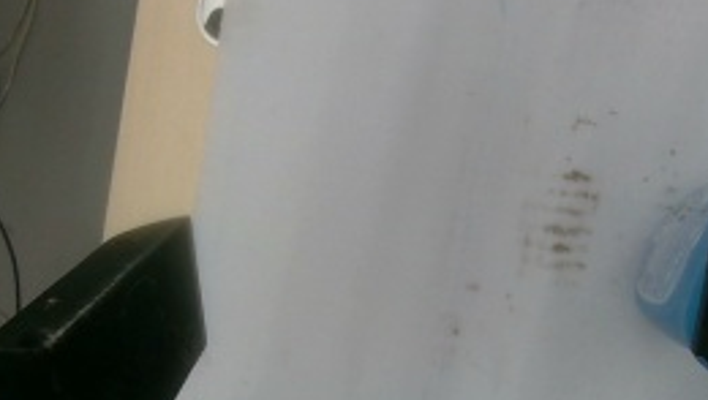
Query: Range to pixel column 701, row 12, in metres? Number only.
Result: 0.34
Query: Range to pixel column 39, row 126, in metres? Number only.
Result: 1.36
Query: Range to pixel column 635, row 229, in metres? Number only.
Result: 0.35
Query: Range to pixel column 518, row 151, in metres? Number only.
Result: 0.37
